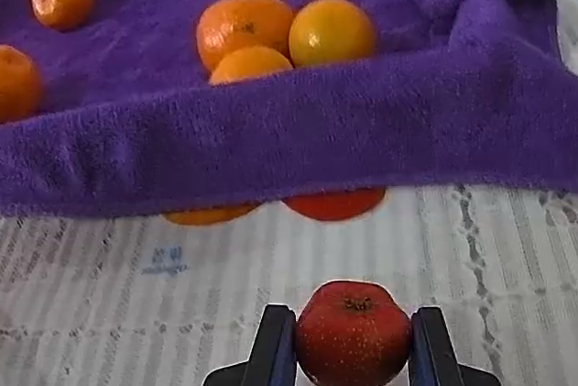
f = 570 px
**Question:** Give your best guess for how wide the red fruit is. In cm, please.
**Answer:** 2 centimetres.

